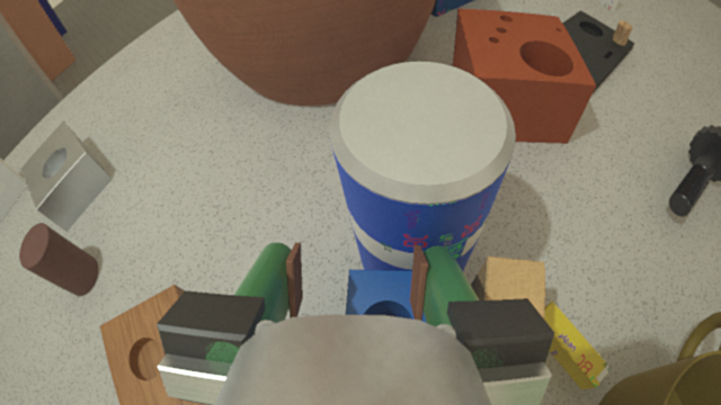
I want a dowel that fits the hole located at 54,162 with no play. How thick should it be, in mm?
33
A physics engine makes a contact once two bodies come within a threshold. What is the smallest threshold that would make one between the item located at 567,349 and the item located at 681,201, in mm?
127
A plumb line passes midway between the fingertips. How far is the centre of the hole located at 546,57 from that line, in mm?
197
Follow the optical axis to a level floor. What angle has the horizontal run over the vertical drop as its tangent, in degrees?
31
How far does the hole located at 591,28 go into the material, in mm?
8
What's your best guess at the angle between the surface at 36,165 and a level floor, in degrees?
0
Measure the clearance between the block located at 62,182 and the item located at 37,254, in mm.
40
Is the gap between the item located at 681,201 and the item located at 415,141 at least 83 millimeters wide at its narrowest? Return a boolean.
True
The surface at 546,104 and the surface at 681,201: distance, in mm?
123
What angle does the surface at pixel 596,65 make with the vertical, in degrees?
90
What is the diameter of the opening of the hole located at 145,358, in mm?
26
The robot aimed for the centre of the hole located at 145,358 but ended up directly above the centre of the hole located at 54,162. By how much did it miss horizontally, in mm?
209
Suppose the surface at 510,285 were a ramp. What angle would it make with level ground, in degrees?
0
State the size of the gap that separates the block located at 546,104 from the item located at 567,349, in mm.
127
